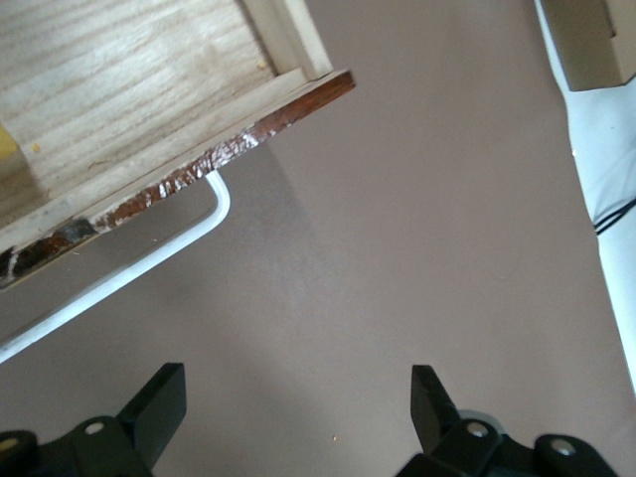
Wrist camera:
Prompt: Guess how far pixel (588,45) is from the lens.
Response: From the lens, pixel (588,45) is about 45.5 cm away.

Prompt: Find the distance between pixel (261,208) and the camera.
Response: In camera coordinates, pixel (261,208) has a depth of 37.5 cm.

Prompt: Pixel (617,443) — depth?
Response: Seen from the camera, pixel (617,443) lies at a depth of 73.1 cm.

Prompt: Tell me the distance from the viewpoint to pixel (588,304).
Response: The depth of pixel (588,304) is 61.2 cm.

Prompt: Depth check: which is nearer the camera, pixel (36,171) or pixel (536,330)?
Response: Of pixel (36,171) and pixel (536,330), nearest the camera position is pixel (36,171).

